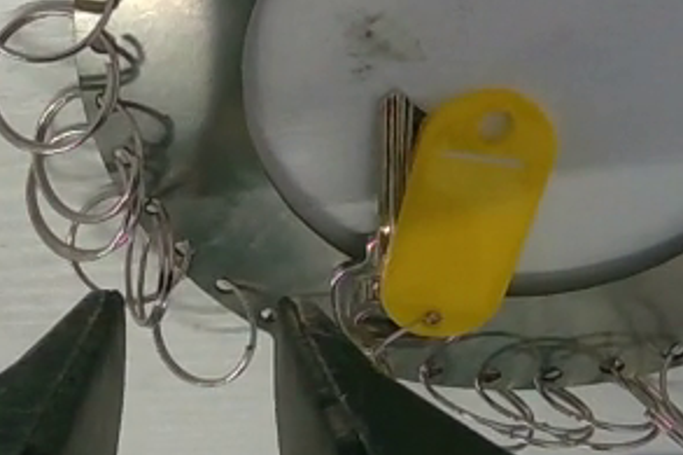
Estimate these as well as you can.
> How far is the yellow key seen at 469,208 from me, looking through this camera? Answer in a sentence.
Its depth is about 6.1 inches.
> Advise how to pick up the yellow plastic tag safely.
Grip it gently by its flat sides and lift slowly so that the ring attached to it doesn't snag.
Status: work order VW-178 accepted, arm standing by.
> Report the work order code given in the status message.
The work order code is VW-178.
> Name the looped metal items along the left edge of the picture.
They are thin metal split rings, like those used for keys.
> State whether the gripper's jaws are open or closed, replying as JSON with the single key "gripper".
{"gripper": "open"}
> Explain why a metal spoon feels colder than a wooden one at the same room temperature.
Metal conducts heat away from your hand faster than wood does, so it feels colder.
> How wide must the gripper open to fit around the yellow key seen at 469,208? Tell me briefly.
Roughly 1.0 inches.
